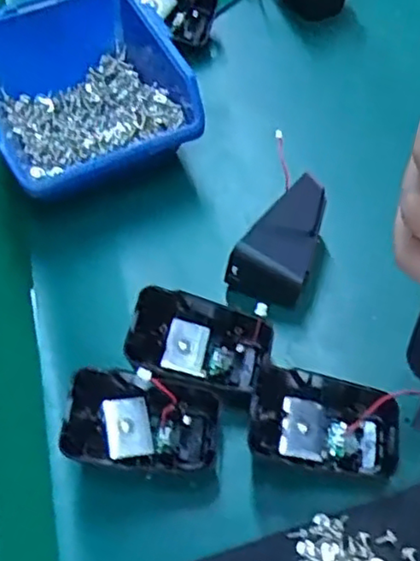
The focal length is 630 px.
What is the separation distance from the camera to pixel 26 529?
0.310m

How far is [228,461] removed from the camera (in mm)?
299

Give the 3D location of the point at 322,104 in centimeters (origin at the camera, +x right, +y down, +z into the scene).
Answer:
(7.6, -11.8, 43.6)

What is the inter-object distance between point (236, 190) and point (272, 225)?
3.20 inches

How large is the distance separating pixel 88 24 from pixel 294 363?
25.4 cm

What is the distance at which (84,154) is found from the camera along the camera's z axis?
379 mm

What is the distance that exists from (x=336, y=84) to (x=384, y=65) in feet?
0.129

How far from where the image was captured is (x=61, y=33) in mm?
418

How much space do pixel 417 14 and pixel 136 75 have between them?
0.212m

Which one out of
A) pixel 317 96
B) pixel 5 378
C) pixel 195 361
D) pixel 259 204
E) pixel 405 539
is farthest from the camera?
pixel 317 96

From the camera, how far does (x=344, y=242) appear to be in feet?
1.209

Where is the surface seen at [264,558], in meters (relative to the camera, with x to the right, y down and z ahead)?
(0.024, 0.122, 0.268)

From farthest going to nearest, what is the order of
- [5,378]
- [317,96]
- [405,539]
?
[317,96], [5,378], [405,539]

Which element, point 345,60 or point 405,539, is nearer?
point 405,539

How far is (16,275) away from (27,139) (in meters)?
0.094

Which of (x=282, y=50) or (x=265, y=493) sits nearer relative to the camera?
(x=265, y=493)

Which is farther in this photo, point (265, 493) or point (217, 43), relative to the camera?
point (217, 43)

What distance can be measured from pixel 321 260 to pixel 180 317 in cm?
8.9

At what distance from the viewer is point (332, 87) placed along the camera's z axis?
44.1cm

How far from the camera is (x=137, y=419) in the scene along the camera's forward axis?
297mm

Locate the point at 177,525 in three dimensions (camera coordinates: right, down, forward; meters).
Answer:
(-0.015, 0.112, 0.285)

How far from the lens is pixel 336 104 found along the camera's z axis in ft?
1.426

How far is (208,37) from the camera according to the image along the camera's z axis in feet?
1.550
